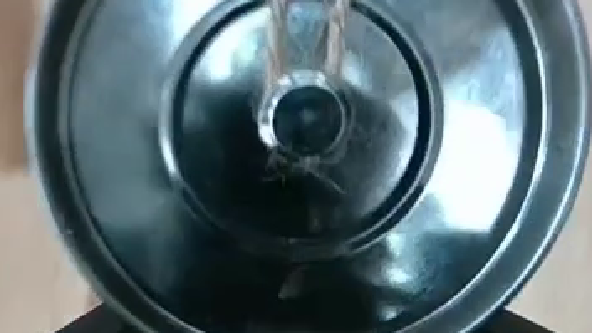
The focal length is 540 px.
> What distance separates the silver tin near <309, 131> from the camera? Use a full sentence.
In this image, the depth of the silver tin near <309, 131> is roughly 7.3 cm.
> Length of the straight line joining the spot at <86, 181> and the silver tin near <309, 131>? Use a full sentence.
The distance separating the spot at <86, 181> and the silver tin near <309, 131> is roughly 3.1 cm.
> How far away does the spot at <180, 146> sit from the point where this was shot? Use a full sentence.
Measured from the camera, the spot at <180, 146> is 7.4 cm away.
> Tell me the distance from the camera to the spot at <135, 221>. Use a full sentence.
In this image, the depth of the spot at <135, 221> is roughly 7.3 cm.
